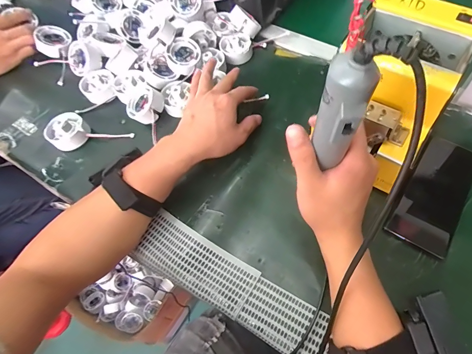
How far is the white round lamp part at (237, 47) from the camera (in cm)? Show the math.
Endpoints: (219, 47), (252, 47)
Physical span ≈ 5.8 cm
Apparent span = 252 - 219 = 33 px
Focal length ≈ 310 px
Distance = focal length × physical span / apparent span = 310 × 5.8 / 33 = 54.5 cm
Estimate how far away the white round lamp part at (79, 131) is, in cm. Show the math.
Endpoints: (58, 149), (134, 133)
Physical span ≈ 11.7 cm
Apparent span = √((134 - 58)² + (149 - 133)²) = 78 px
Distance = focal length × physical span / apparent span = 310 × 11.7 / 78 = 46.5 cm
